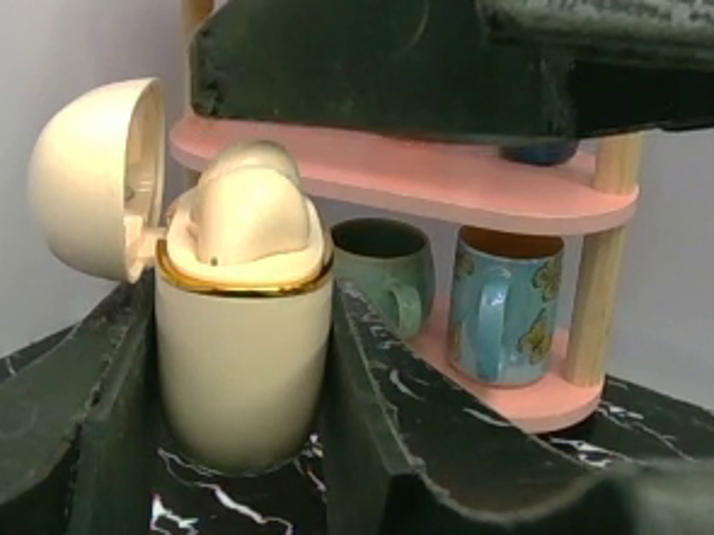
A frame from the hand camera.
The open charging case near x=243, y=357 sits 11cm from the camera.
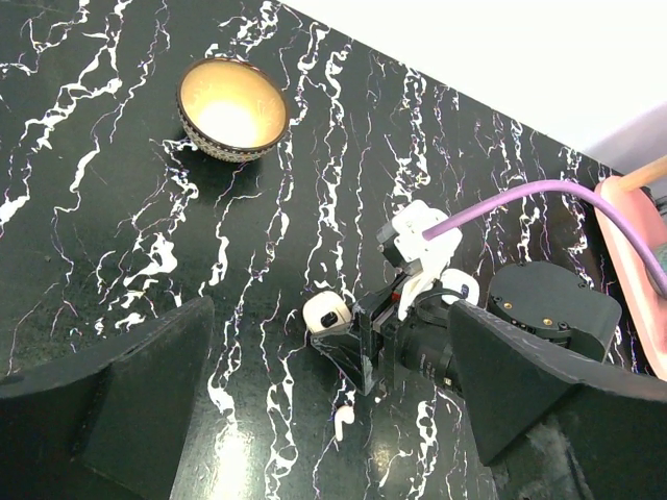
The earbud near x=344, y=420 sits 39cm from the camera.
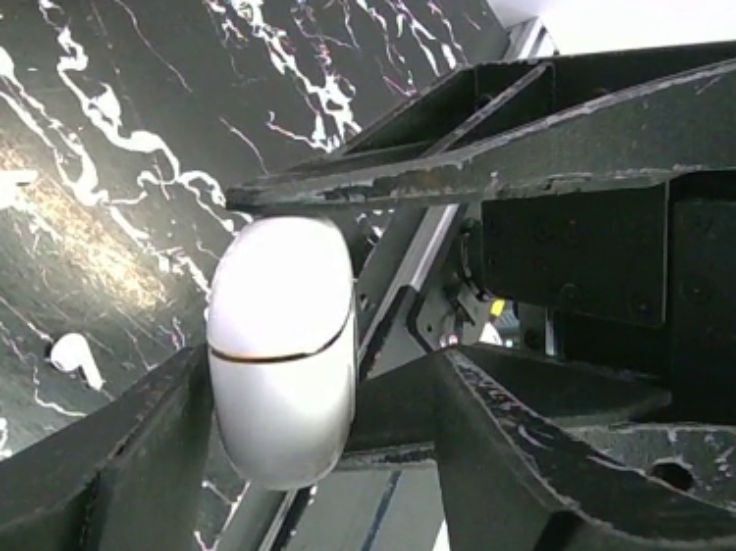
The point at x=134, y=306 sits 40cm from the camera.
